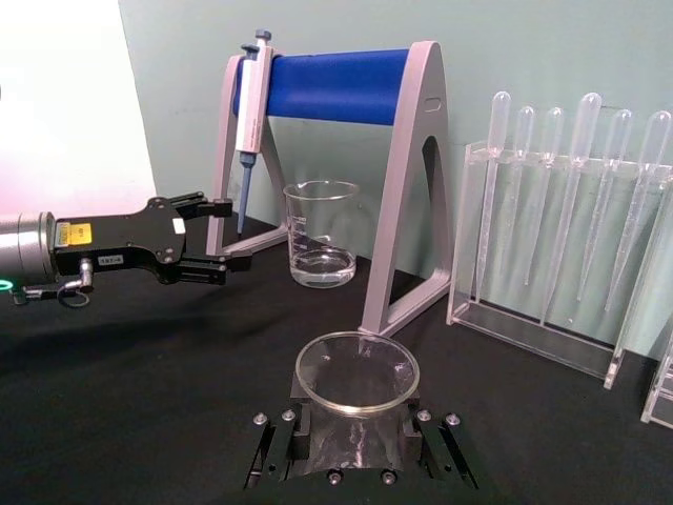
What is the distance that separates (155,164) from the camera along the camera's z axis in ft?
3.343

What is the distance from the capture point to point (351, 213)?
50.4 centimetres

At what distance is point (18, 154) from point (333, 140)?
699mm

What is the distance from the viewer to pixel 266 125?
0.558 meters

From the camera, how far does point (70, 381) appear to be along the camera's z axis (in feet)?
1.207

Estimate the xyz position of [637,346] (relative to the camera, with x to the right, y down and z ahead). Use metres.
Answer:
(0.288, 0.089, 0.389)

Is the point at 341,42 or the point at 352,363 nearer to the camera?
the point at 352,363

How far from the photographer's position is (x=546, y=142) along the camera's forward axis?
13.69 inches

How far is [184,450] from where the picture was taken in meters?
0.298

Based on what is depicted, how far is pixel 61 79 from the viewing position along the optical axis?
2.811 feet

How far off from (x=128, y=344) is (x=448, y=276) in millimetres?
360

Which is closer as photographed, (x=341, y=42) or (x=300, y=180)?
(x=341, y=42)

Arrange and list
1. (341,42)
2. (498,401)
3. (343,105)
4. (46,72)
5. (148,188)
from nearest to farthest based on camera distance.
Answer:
(498,401)
(343,105)
(341,42)
(46,72)
(148,188)

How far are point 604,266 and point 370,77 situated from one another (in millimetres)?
284

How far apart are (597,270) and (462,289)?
127 mm

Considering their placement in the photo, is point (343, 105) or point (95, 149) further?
point (95, 149)

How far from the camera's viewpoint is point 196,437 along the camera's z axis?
12.16 inches

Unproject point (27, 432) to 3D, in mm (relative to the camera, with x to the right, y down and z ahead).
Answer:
(-234, 138, 314)

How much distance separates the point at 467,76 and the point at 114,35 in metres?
0.833

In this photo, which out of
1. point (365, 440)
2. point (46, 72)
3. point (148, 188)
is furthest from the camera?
point (148, 188)

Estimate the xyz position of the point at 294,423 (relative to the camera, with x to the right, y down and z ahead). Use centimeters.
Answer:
(-1.3, 5.7, 13.8)

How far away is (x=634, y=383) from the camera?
0.351m

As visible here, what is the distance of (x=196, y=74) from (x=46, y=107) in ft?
1.155
